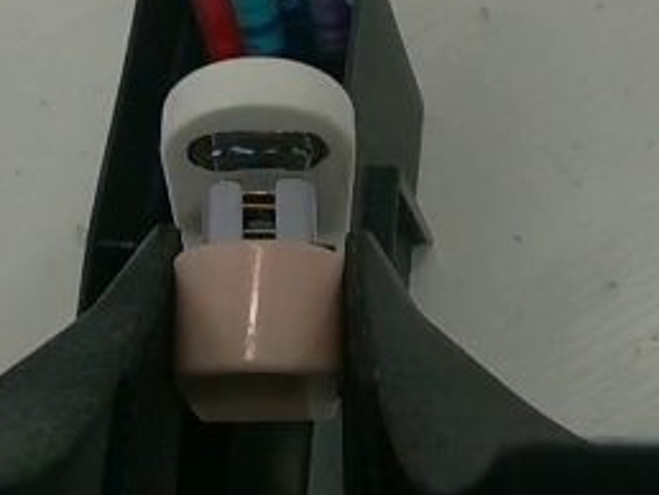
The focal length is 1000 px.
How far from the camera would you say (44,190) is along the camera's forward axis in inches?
12.60

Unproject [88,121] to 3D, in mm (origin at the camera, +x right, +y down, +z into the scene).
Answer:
(-79, -42, 323)

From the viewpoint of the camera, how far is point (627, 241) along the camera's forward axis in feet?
0.903

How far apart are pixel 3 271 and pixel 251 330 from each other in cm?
21.4

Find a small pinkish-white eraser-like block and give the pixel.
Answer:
(259, 315)

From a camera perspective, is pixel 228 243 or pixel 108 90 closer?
pixel 228 243

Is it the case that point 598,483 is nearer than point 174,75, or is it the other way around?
point 598,483

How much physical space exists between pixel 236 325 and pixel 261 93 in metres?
0.033

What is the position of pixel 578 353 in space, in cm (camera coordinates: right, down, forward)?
(6.6, 2.8, 27.1)

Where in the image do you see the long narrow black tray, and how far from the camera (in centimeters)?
(123, 169), 20.6 centimeters

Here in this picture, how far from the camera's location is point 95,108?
323 mm

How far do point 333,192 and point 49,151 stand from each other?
7.97 inches

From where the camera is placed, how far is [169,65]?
220 millimetres

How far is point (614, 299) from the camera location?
0.894 feet

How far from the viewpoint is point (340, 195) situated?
0.146 m

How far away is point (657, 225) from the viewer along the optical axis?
274 millimetres

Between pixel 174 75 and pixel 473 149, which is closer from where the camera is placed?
pixel 174 75

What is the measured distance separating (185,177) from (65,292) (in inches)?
7.14

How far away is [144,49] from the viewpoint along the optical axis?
0.699 ft
